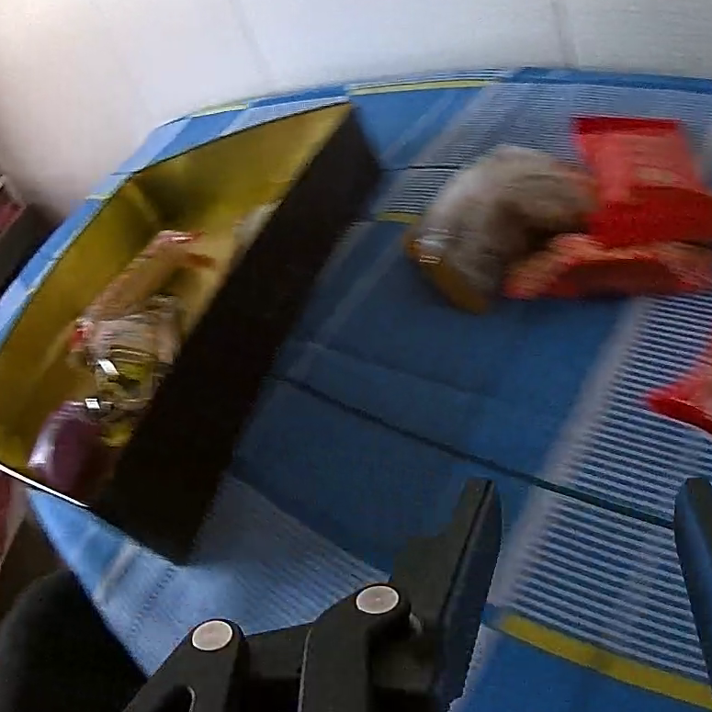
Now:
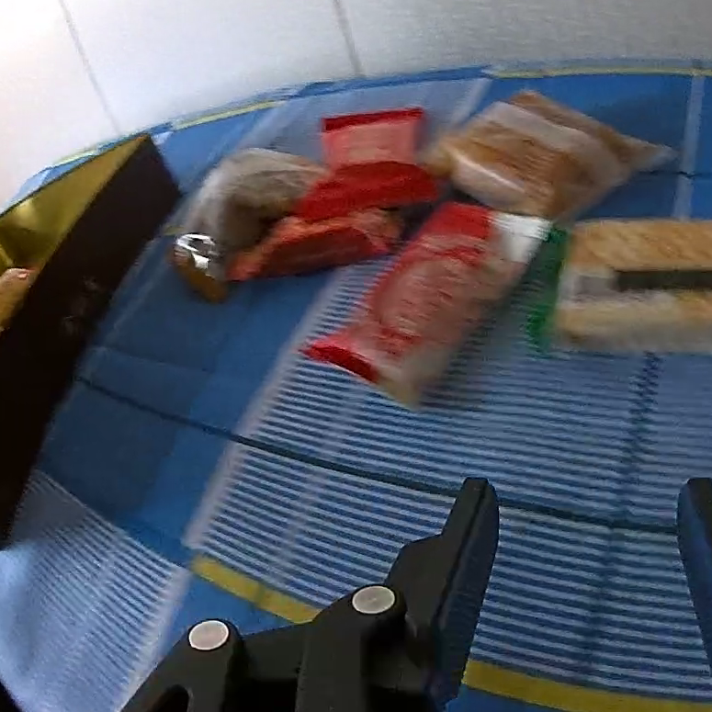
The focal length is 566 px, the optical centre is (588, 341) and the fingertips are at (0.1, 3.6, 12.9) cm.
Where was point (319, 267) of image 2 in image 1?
[608, 295]
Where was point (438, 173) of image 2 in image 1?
out of view
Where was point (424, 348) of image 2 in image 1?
out of view
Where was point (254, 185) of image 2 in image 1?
[526, 190]
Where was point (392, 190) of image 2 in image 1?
[696, 225]
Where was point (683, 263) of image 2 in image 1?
out of view
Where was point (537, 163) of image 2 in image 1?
out of view
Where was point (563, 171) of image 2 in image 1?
out of view
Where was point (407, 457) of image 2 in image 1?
out of view
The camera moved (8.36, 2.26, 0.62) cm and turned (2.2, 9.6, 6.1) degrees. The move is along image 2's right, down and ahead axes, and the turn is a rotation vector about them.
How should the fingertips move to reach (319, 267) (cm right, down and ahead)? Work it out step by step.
In image 1: (608, 295)
Lens distortion: too large to triangulate
Estimated depth ≈ 22.0 cm
Right of the camera ≈ -11.5 cm
Down from the camera ≈ -3.1 cm
From the fingertips = (right, down, depth) - fingertips = (-11.5, -3.1, 22.0) - (0.1, 3.6, 12.9) = (-11.6, -6.7, 9.1) cm
Between the fingers? no
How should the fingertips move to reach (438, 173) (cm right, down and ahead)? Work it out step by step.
In image 1: out of view, so can't triangulate
Estimated depth ≈ 23.5 cm
Right of the camera ≈ -6.6 cm
Down from the camera ≈ -7.4 cm
From the fingertips = (right, down, depth) - fingertips = (-6.6, -7.4, 23.5) - (0.1, 3.6, 12.9) = (-6.7, -11.0, 10.6) cm
Between the fingers? no
